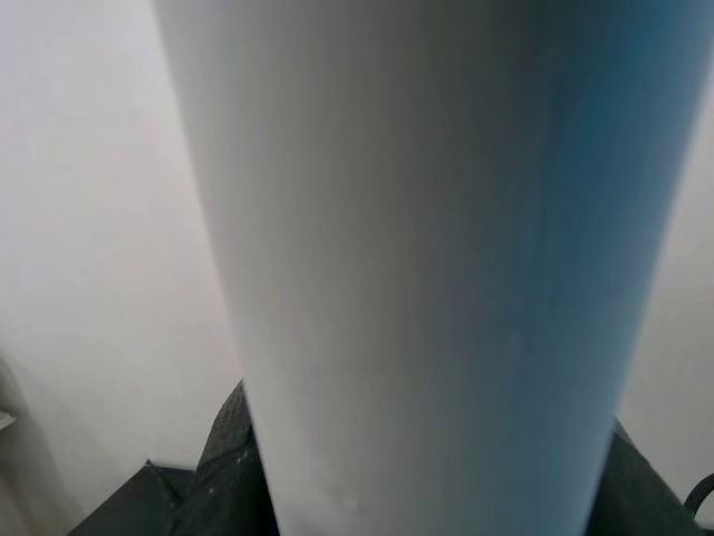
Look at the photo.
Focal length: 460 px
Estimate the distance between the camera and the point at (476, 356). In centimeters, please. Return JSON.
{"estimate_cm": 6.0}
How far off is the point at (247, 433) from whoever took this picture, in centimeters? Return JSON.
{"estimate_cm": 7.0}
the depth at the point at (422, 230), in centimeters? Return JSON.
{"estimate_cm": 5.6}
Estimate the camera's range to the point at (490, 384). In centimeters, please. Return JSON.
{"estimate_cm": 6.1}
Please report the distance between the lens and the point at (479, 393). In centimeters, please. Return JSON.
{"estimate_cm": 6.1}
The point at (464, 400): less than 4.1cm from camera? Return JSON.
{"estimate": false}
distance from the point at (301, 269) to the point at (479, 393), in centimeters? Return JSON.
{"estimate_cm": 2.9}
